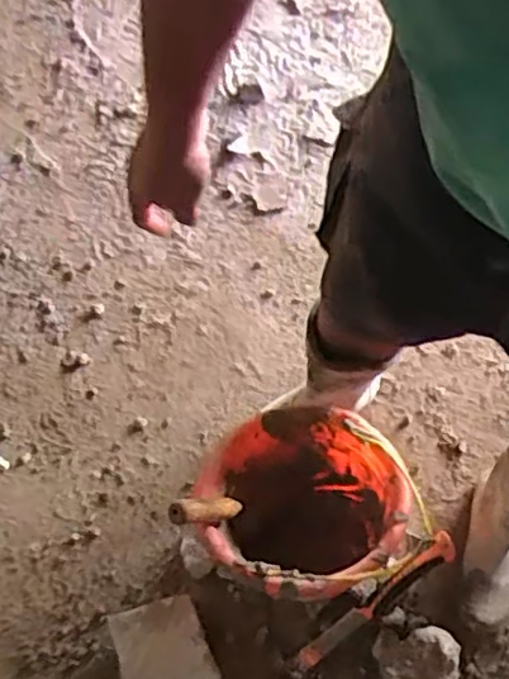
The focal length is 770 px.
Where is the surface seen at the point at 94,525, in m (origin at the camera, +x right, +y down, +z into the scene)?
(-0.257, 0.299, 1.215)

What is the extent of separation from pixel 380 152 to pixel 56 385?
2.663 ft

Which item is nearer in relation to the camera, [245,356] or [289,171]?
[245,356]

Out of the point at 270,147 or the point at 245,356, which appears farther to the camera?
the point at 270,147

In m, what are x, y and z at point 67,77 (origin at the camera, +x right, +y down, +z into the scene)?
(-0.336, -0.456, 1.549)

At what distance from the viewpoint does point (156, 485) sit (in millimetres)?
1236

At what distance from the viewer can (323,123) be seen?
1.492m

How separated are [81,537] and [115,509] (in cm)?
7.0

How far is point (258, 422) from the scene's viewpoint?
3.609 feet

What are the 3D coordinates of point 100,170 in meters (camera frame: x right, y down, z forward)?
(-0.270, -0.284, 1.473)

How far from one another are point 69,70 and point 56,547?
881 millimetres

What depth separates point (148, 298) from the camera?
1.355m

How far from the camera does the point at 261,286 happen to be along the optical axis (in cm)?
138.4

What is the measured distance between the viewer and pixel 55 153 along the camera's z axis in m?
1.478

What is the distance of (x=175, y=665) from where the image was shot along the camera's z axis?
1008 mm

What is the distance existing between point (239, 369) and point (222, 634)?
1.446 feet

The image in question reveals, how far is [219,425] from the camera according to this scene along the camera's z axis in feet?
4.195

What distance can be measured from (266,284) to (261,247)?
73mm

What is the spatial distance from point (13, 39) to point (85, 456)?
795 millimetres

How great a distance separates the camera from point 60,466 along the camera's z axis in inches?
49.76
